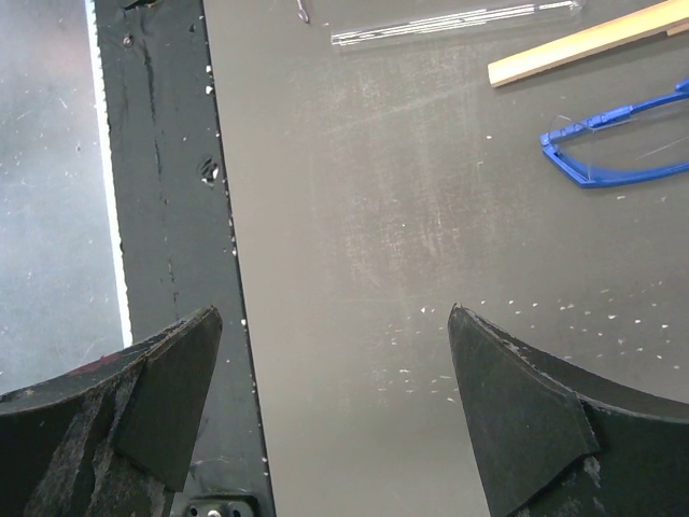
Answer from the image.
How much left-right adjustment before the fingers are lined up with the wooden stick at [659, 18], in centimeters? 16.0 cm right
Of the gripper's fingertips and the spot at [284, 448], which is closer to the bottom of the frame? the spot at [284, 448]
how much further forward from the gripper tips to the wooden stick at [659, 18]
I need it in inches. about 5.7 in
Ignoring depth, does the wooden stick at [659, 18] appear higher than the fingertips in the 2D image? yes
